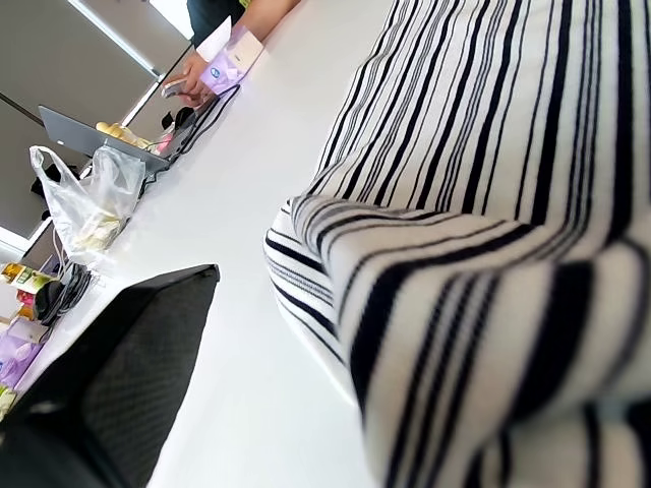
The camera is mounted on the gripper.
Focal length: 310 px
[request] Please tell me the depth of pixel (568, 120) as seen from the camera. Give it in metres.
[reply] 0.101 metres
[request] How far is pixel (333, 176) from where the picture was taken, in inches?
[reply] 6.3 inches
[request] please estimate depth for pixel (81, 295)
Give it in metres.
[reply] 0.497 metres
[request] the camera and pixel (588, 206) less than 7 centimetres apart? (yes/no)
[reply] no
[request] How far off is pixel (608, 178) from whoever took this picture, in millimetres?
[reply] 84 millimetres
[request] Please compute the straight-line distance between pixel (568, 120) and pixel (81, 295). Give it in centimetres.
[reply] 62.7 centimetres
